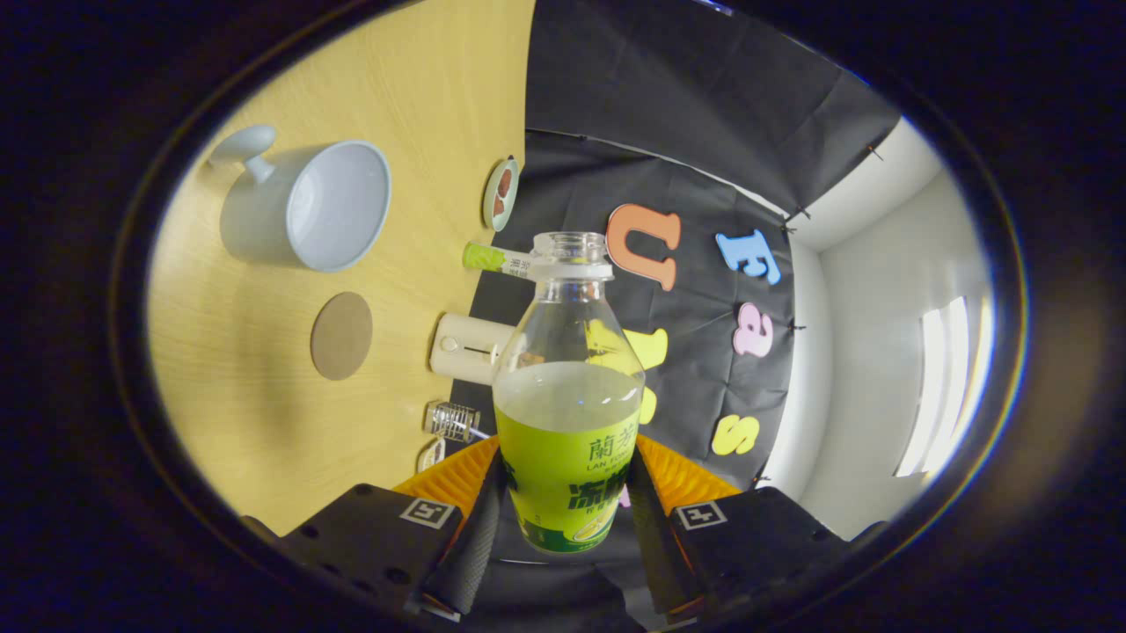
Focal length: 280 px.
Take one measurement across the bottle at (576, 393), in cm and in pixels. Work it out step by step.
Actual span ≈ 5.5 cm
Endpoints: (494, 380), (640, 403)
Span in pixels = sqrt((640 - 494)^2 + (403 - 380)^2) = 148 px
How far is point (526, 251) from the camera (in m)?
0.849
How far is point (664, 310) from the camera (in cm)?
92.1
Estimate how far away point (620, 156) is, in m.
0.951
